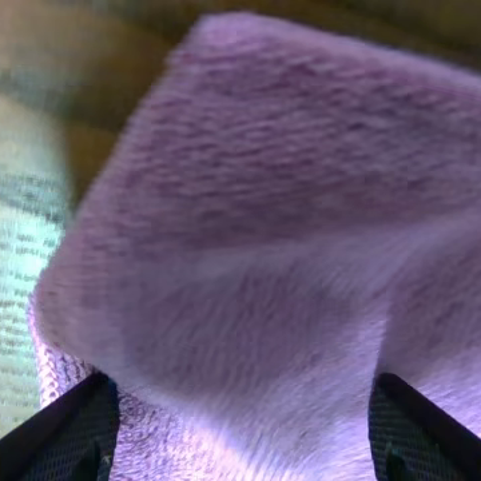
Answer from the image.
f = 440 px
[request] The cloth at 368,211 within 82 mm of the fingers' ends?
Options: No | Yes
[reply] Yes
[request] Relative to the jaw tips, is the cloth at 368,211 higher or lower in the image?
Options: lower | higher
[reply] higher
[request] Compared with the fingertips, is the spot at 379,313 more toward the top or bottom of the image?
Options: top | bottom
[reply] top
